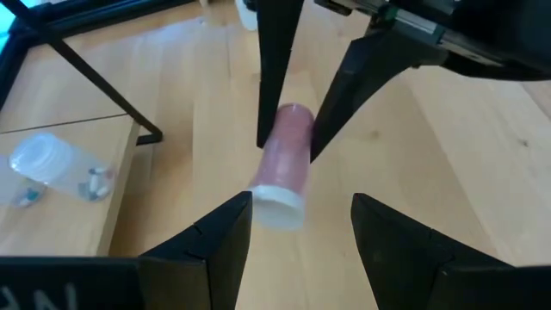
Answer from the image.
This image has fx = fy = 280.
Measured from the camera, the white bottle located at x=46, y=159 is one hundred eighty-six millimetres away.
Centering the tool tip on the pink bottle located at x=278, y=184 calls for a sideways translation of ten millimetres left.
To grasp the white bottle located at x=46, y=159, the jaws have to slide left.
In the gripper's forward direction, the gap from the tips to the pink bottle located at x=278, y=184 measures eight millimetres.
